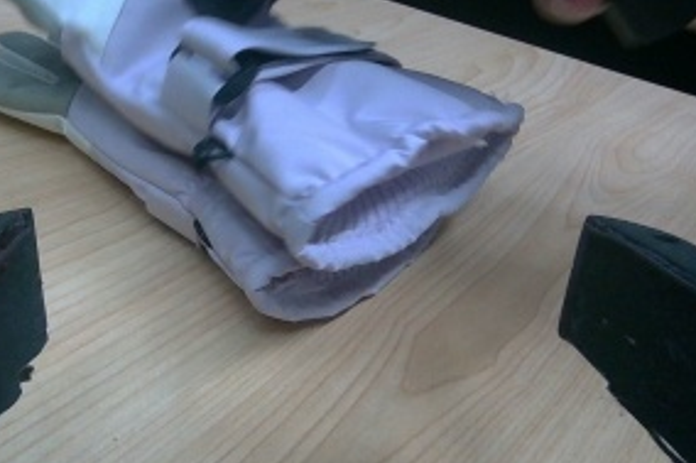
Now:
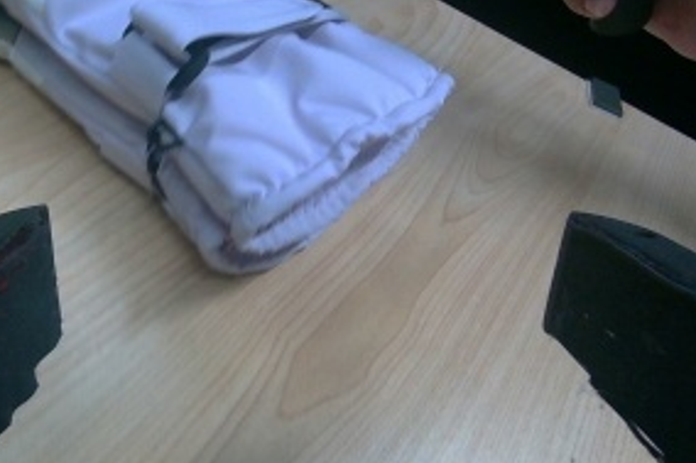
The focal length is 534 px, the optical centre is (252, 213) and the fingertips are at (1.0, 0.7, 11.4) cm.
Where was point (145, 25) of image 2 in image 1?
[194, 43]
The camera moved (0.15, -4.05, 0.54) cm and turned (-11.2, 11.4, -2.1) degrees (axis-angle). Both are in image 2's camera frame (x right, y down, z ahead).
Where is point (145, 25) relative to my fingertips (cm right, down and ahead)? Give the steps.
Match in image 1: (194, 43)
Lens distortion: small
With the camera's turn undone = (194, 43) rotated by (11.2, -11.4, 2.1) degrees = (81, -97)
Disparity in y = -97 − 25 = -122 px
Pixels from centre = -97 − 213 = -310 px
Depth = (focal length × move down − pixels from centre × move ahead) / disparity = (534 × (-4.05) − (-310) × 0.54) / (-122) = (-2162.7 − (-167.4)) / (-122) = -1995.3 / (-122) = 16.4 cm
Right of the camera = (x − centre x) × depth / focal length = (145 − 252) × 16.4 / 534 = -3.3 cm
Down from the camera = (y − centre y) × depth / focal length = (25 − 213) × 16.4 / 534 = -5.8 cm
Offset = (right, down, depth) − fingertips = (-3.3, -5.8, 16.4) − (1.0, 0.7, 11.4) = (-4.3, -6.5, 5.0) cm
Between the fingers? no
